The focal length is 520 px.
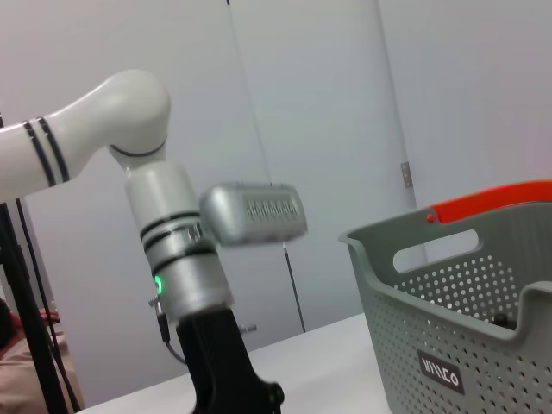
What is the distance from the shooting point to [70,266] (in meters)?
0.916

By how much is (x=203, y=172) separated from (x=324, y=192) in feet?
0.727

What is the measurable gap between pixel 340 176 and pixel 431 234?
1.200 feet

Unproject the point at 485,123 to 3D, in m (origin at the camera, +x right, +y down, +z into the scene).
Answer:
(0.279, -0.116, 0.722)

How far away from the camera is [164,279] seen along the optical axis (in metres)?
0.469

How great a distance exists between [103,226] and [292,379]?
43.3 centimetres

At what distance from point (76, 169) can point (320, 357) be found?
1.487ft

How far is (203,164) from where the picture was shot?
3.028 ft

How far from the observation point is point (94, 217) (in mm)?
911

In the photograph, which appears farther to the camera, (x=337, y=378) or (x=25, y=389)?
(x=25, y=389)

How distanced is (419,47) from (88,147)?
56.3 centimetres

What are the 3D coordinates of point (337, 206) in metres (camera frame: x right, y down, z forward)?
(0.103, -0.004, 0.953)

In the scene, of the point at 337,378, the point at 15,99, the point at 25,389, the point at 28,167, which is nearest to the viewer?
the point at 28,167

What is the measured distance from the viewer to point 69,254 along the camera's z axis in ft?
2.998

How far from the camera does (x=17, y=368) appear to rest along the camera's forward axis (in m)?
1.223

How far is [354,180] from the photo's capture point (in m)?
0.950

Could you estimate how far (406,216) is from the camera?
1.943 ft

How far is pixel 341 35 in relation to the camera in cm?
92.2

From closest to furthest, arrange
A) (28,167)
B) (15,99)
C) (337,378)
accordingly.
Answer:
(28,167) → (337,378) → (15,99)

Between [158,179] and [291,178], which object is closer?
[158,179]

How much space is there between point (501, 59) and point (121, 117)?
1.580ft

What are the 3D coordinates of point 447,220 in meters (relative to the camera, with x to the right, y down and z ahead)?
(0.191, 0.014, 0.604)
